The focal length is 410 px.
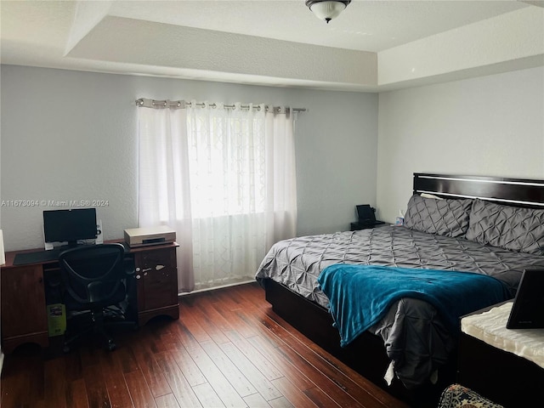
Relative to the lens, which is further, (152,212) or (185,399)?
(152,212)

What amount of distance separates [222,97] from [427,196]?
2548 mm

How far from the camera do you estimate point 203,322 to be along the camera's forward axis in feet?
12.5

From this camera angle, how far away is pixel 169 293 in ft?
12.6

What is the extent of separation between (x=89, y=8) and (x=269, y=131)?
2341mm

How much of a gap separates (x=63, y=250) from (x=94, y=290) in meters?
0.57

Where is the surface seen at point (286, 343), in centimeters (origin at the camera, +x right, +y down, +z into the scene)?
(12, 114, 338)

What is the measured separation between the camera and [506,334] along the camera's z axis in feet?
5.93

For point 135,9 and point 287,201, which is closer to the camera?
point 135,9

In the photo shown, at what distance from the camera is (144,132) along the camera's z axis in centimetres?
410

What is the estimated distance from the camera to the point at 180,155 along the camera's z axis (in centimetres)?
426

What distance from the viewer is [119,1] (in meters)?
2.87

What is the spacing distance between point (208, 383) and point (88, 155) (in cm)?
238

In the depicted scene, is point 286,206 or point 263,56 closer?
point 263,56

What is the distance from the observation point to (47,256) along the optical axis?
3.43 meters

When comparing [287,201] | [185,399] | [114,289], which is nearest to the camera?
[185,399]

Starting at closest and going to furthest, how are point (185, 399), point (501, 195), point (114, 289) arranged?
1. point (185, 399)
2. point (114, 289)
3. point (501, 195)

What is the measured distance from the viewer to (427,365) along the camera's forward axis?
93.4 inches

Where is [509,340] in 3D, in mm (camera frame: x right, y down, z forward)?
(1012, 581, 1765)

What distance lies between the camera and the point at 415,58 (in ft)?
13.8

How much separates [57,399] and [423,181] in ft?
13.8

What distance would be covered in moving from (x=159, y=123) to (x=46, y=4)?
1.77m

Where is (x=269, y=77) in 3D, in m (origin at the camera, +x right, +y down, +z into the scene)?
(-0.03, -1.26, 4.13)
